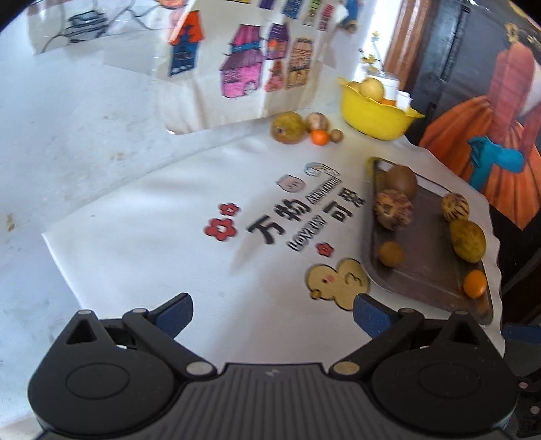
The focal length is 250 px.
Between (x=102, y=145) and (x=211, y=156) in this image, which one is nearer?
(x=102, y=145)

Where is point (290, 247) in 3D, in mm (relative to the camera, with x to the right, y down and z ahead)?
(18, 13, 249)

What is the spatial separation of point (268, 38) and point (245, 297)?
0.350 metres

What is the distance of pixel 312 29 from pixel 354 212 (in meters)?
0.348

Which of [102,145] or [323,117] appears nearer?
[102,145]

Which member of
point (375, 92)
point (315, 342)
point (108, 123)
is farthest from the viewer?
point (375, 92)

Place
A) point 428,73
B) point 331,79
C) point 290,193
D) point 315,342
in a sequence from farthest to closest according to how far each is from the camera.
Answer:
point 428,73, point 331,79, point 290,193, point 315,342

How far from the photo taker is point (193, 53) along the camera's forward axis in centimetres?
22.7

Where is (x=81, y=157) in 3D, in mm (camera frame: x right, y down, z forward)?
(-201, -82, 199)

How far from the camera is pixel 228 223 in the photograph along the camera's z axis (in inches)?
10.02

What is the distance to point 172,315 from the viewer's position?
10.7 centimetres

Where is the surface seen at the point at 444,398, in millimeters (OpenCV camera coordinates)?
(41, 39, 39)

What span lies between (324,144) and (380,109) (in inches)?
6.49

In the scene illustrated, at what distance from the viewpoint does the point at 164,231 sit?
0.754 feet

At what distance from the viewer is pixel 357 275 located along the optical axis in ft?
0.786

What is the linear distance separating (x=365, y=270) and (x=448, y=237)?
20.8 cm

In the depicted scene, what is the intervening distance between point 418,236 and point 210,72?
352 mm

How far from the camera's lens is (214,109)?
0.300m

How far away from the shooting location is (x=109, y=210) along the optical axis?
22.9 cm

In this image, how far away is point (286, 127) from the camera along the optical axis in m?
0.371

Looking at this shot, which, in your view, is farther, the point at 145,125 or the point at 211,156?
the point at 211,156

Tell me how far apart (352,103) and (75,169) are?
0.532 meters

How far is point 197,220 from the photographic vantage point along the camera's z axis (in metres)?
0.248
